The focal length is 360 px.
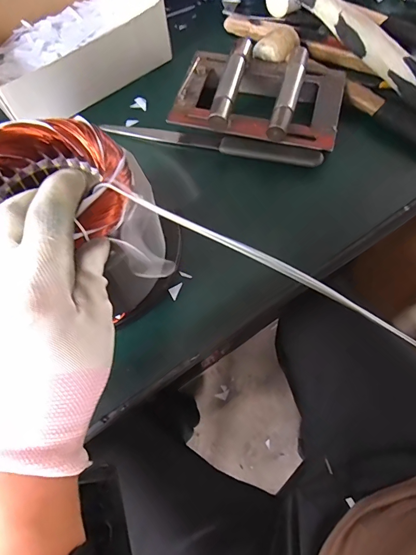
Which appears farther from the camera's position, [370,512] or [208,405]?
[208,405]

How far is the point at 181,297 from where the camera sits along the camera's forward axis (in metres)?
0.373

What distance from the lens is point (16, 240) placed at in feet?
0.626

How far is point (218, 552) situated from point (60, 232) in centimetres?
37.9

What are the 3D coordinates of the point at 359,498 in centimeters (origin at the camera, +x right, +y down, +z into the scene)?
(16.0, 23.3, 38.5)

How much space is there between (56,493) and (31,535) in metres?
0.020

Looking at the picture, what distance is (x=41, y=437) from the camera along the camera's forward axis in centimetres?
18.9

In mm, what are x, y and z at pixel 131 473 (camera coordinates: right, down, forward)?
(-89, 226, 421)

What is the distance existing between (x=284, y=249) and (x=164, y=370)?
22.1 centimetres

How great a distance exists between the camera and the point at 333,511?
38.6 cm

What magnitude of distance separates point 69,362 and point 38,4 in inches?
22.91

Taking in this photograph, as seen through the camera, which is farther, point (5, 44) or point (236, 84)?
point (5, 44)

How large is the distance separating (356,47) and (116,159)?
0.383m

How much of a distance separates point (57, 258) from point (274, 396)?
0.940 m

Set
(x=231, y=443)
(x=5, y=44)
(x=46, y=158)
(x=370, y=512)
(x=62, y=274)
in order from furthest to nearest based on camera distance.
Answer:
1. (x=231, y=443)
2. (x=5, y=44)
3. (x=370, y=512)
4. (x=46, y=158)
5. (x=62, y=274)

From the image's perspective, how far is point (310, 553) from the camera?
37.0 centimetres

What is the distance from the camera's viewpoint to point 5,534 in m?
0.180

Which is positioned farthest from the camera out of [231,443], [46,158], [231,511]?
[231,443]

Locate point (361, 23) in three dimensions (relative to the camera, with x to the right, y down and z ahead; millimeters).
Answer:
(190, -314, 451)

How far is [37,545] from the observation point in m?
0.180

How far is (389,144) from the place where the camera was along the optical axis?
0.452 metres

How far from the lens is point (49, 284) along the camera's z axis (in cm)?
18.4

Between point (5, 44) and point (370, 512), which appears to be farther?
point (5, 44)
